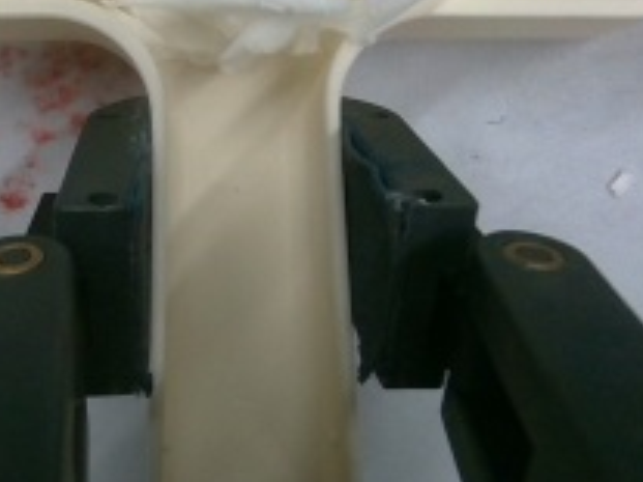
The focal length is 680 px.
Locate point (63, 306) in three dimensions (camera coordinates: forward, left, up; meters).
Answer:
(0.062, 0.025, -0.006)

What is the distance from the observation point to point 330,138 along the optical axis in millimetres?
93

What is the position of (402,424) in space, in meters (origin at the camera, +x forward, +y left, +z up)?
(0.119, -0.013, -0.031)

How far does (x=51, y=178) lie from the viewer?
107mm

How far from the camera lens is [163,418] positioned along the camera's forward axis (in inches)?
3.60

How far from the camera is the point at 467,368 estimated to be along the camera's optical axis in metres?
0.08

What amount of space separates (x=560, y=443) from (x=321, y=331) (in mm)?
43

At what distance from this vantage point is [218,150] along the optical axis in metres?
0.10

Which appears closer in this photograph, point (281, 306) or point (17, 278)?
point (17, 278)

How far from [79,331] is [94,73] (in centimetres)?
5.7

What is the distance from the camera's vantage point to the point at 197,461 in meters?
0.10

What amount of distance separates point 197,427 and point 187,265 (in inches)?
0.89

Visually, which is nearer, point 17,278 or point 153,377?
point 17,278

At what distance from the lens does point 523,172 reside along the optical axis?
0.403 ft

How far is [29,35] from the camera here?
86 mm

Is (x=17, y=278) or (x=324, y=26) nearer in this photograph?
(x=17, y=278)

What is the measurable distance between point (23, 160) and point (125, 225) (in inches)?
1.88

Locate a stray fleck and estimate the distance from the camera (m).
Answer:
(619,181), 0.126 m
